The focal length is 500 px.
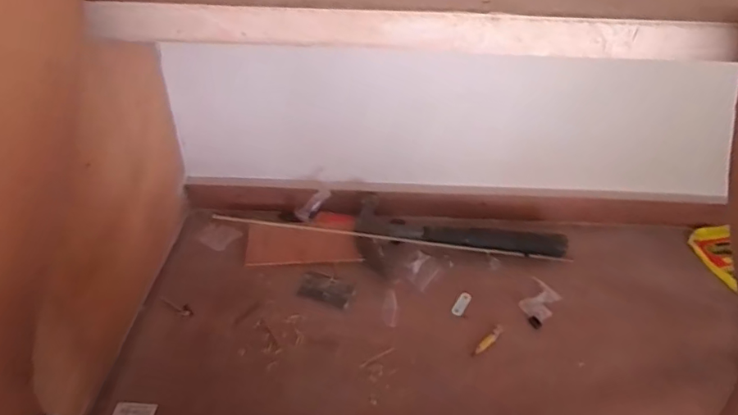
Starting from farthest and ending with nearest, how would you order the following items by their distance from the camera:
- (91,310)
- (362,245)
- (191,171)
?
(191,171)
(362,245)
(91,310)

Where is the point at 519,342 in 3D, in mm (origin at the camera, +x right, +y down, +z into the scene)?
(172, 155, 574)

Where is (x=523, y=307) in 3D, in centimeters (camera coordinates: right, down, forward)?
(18.9, 12.2, 61.2)

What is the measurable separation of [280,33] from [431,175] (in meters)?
0.530

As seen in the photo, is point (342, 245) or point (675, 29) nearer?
point (675, 29)

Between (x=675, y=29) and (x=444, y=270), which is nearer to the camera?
(x=675, y=29)

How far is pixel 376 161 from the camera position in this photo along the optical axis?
28.65 inches

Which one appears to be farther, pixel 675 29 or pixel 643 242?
pixel 643 242

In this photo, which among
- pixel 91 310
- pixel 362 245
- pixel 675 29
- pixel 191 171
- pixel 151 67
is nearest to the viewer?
pixel 675 29

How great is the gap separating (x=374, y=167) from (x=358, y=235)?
11.6 cm

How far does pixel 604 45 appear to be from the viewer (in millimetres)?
219

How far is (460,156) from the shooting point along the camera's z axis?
28.07 inches

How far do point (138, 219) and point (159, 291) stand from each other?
3.95 inches

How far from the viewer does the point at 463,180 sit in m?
0.727

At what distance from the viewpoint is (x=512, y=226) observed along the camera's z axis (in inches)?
28.54

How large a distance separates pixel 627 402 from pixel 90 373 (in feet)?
1.775

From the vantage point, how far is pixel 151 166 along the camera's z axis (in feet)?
2.004

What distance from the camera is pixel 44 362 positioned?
17.01 inches

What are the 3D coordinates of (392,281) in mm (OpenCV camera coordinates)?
(30, 94, 634)

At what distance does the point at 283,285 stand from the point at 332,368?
0.143 meters

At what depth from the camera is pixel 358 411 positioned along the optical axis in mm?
502

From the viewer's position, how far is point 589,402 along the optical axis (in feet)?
1.677

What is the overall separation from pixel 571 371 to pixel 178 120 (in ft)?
1.905
